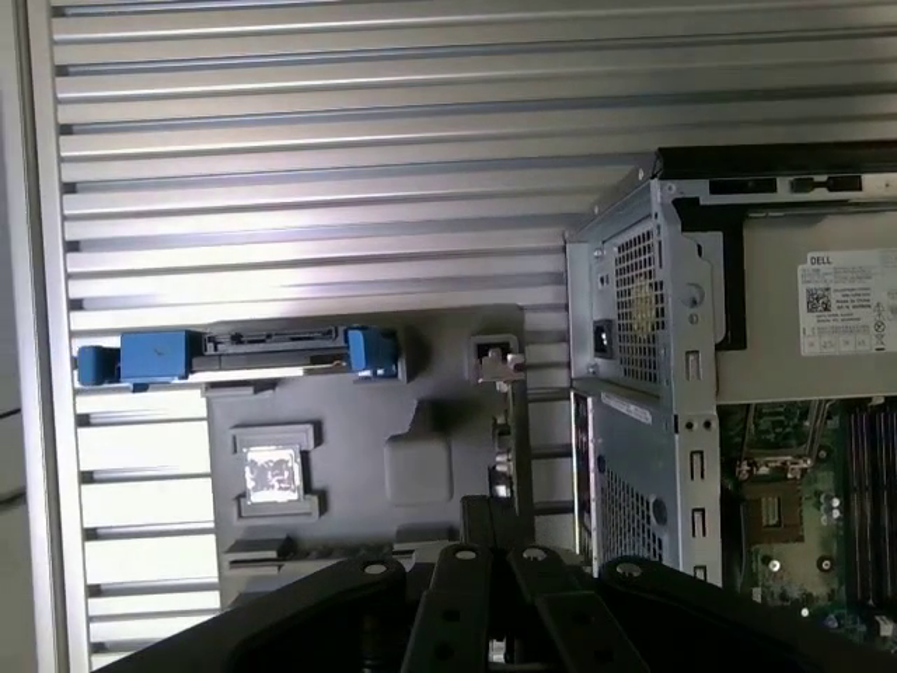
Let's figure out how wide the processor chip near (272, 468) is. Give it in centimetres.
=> 3.7 centimetres
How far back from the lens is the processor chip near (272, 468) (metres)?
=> 0.359 metres
